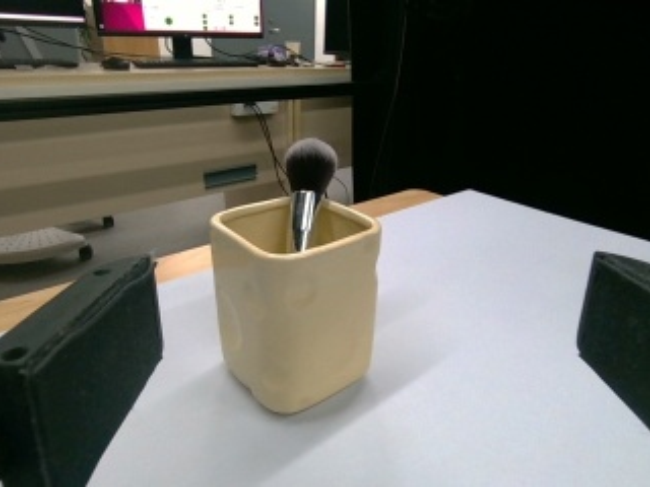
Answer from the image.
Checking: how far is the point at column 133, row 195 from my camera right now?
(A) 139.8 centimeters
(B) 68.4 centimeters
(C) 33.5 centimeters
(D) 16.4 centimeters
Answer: (A)
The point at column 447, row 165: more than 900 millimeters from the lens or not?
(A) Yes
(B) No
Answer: (A)
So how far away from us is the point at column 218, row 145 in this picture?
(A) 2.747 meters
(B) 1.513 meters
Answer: (B)
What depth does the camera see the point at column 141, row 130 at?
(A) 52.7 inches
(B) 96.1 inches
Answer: (A)
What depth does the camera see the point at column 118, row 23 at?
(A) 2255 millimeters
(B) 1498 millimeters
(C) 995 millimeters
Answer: (B)
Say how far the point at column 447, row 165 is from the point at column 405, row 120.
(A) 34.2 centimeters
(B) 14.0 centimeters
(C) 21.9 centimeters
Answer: (C)
